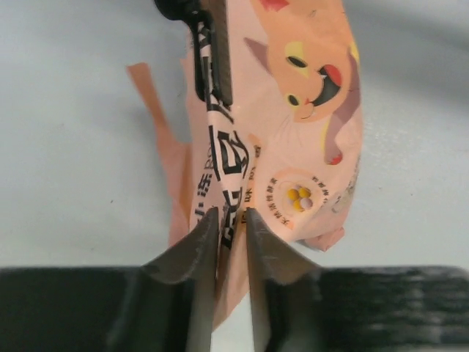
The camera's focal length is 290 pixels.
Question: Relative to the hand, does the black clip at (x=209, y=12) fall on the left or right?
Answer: Left.

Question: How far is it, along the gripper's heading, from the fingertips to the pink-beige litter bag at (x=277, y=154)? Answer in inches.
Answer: Approximately 1.4 in.

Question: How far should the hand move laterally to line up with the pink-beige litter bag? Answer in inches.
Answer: Right 1.0 in.

